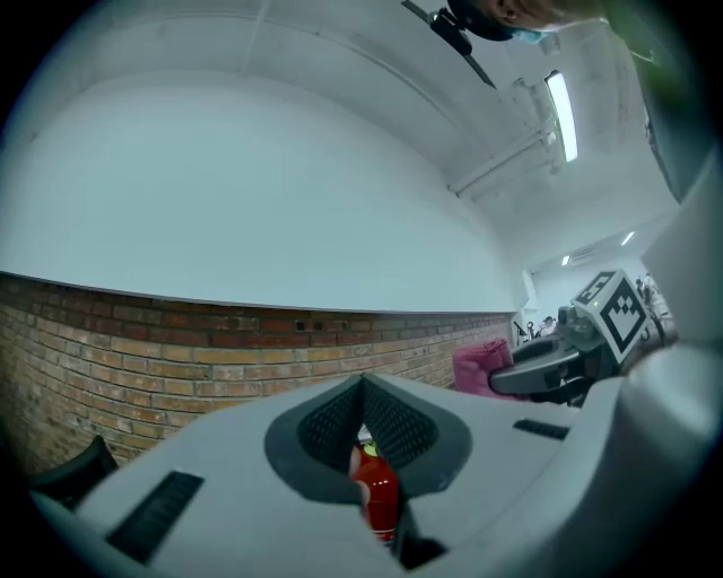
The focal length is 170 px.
[INFO] the surface at <305, 350> distance from lens: 0.636 metres
[INFO] nearer the camera, the surface at <415, 171> or the surface at <278, 330>: the surface at <278, 330>
[INFO] the surface at <278, 330> to the surface at <407, 405> straight line: 0.633 metres
[INFO] the surface at <468, 189> camera depth: 1.679 metres
[INFO] sensor-to-surface at <407, 405> distance: 0.070 metres
